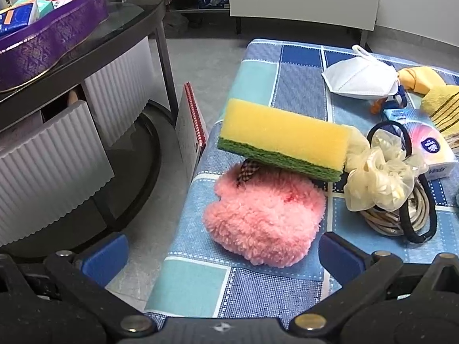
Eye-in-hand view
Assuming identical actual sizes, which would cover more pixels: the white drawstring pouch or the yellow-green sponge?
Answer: the yellow-green sponge
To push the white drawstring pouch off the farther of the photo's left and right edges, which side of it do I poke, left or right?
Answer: right
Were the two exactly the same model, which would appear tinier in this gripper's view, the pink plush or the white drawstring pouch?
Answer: the white drawstring pouch
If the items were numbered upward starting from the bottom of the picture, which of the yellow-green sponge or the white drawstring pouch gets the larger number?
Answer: the white drawstring pouch
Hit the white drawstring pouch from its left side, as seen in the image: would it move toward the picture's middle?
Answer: no
